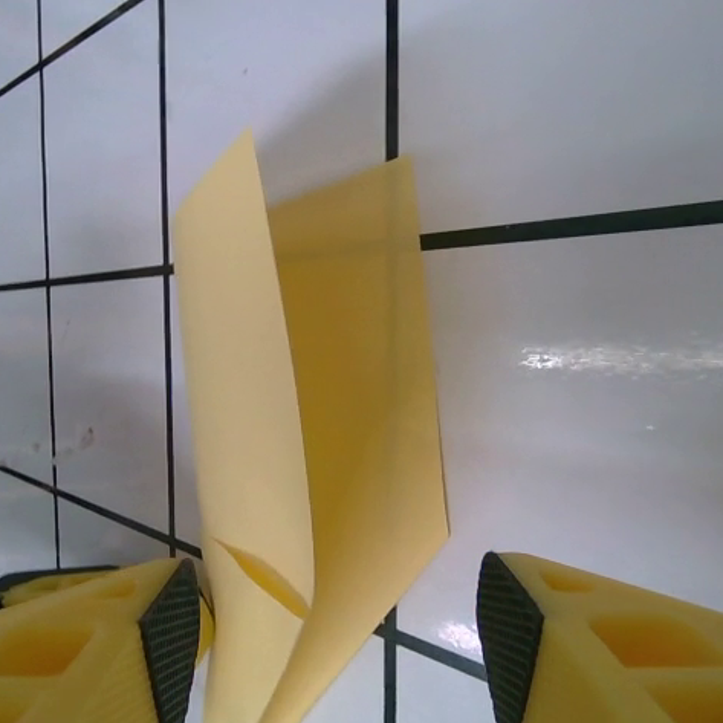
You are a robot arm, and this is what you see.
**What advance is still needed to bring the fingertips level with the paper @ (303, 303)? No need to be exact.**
Around 9cm to go.

